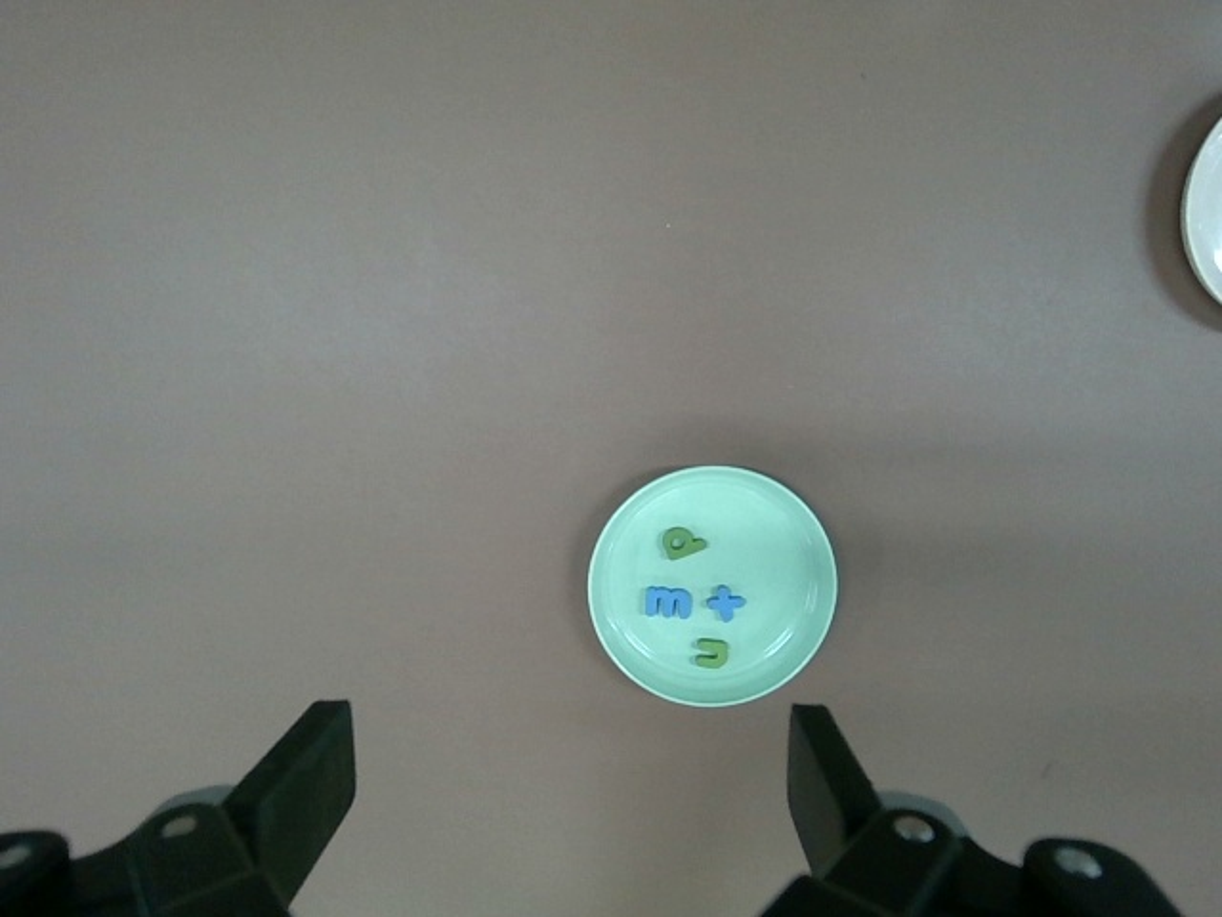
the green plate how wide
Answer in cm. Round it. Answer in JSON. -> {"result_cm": 20}
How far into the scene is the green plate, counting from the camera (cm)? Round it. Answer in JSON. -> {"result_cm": 61}
